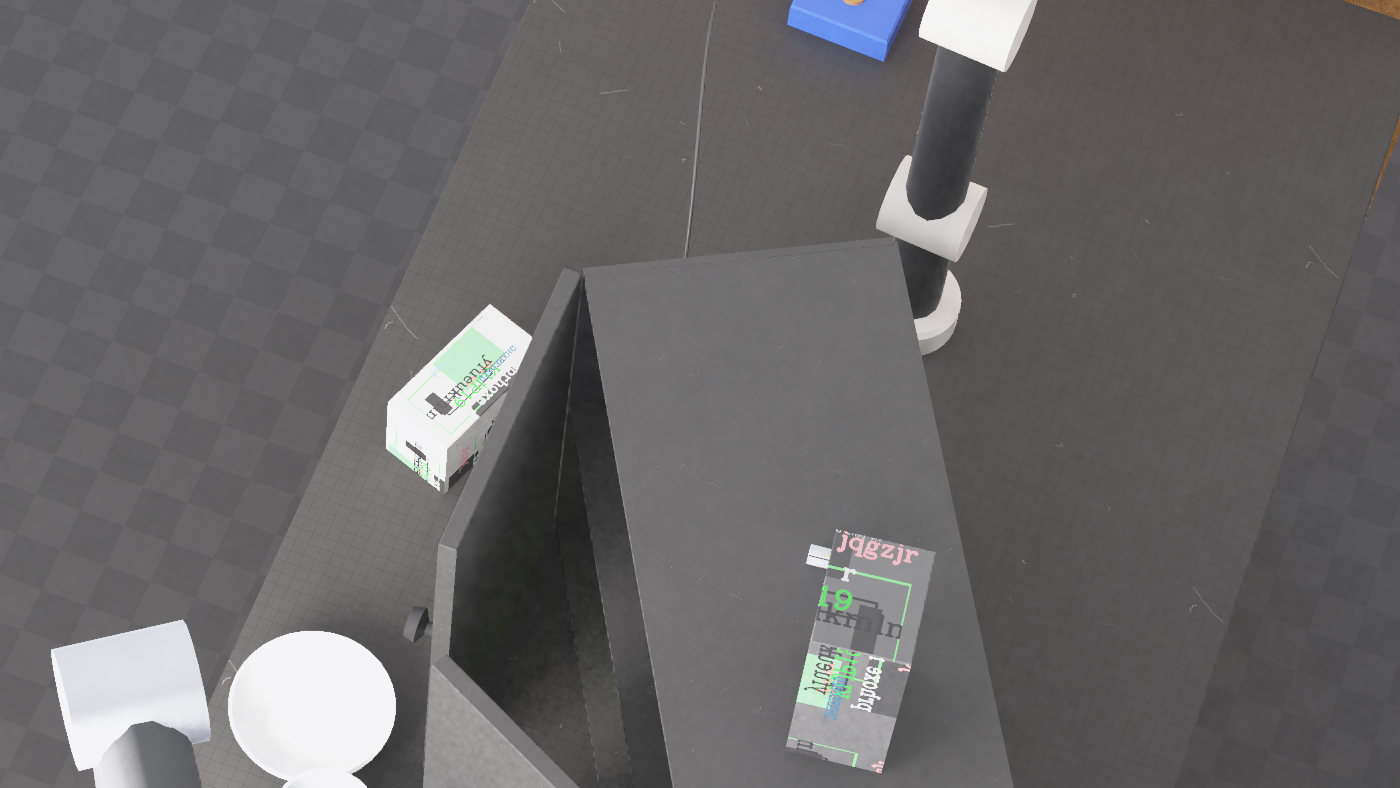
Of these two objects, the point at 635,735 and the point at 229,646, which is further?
the point at 229,646

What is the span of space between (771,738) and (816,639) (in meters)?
0.17

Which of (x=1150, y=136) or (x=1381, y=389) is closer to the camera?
(x=1150, y=136)

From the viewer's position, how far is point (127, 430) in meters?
4.67

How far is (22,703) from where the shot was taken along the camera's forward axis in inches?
177.67

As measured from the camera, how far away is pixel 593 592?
11.966 feet

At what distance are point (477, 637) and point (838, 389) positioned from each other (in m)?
0.37

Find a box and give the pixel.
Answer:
(456, 399)

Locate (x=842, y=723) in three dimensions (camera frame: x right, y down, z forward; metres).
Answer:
(0.096, 0.223, 3.109)

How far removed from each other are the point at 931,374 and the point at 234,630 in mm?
1057

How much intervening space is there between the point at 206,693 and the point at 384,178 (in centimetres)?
62.5

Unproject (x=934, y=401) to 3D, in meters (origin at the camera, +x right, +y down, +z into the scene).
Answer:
(0.192, 0.006, 3.765)

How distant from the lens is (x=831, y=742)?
313.8 centimetres

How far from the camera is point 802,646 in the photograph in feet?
10.52

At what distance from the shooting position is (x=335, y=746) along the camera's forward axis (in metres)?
3.57

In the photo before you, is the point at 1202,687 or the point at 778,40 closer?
the point at 1202,687

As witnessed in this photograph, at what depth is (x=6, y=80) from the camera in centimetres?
486.1

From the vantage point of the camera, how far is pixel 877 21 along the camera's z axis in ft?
12.81
